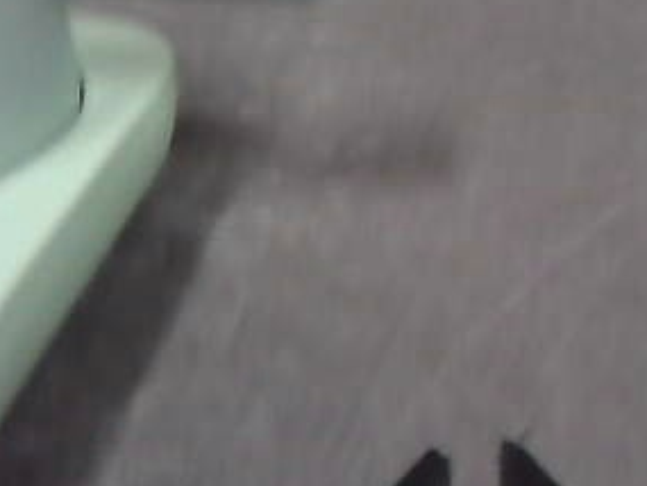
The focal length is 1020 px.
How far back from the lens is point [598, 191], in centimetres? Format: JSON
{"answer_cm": 40.7}

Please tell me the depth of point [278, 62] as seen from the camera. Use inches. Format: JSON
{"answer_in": 20.6}

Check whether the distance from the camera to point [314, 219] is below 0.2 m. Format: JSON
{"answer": false}

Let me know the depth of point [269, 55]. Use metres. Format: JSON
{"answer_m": 0.529}

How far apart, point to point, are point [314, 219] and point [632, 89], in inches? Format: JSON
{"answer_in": 7.4}

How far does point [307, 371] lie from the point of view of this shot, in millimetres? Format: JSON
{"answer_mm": 325}

